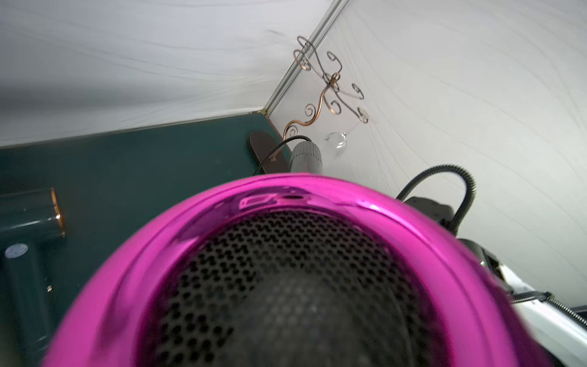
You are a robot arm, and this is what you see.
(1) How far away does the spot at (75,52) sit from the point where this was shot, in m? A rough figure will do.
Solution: 0.31 m
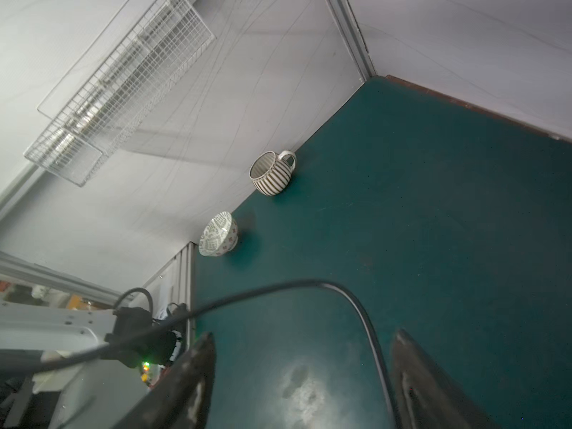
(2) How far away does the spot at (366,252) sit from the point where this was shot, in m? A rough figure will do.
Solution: 0.41 m
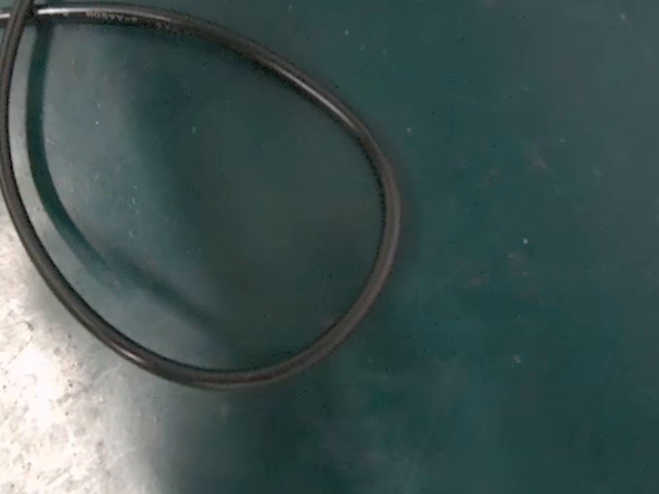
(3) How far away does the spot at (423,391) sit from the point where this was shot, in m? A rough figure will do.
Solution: 0.18 m
